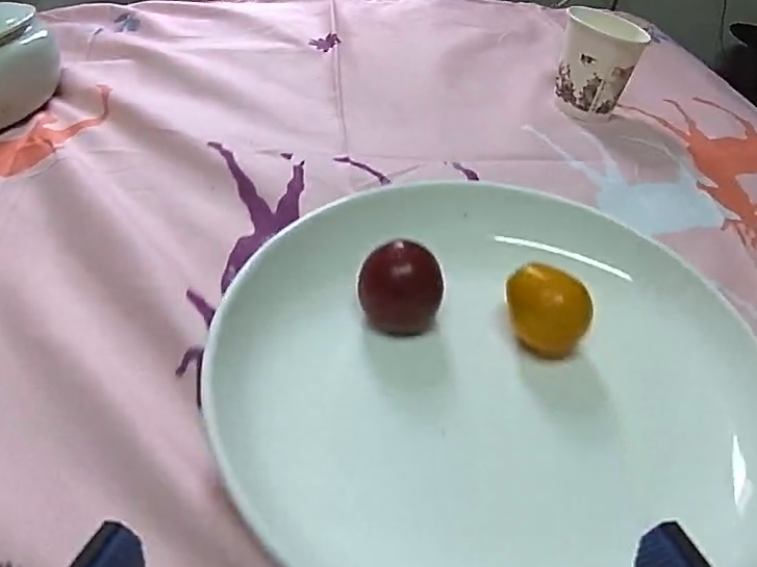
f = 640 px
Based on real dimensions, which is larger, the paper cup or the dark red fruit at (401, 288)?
The paper cup

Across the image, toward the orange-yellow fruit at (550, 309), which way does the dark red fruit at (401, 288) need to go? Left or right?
Right

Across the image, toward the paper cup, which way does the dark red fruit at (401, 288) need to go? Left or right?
Right

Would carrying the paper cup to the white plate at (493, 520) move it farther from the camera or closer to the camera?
Closer

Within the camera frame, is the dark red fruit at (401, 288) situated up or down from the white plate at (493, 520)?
Up

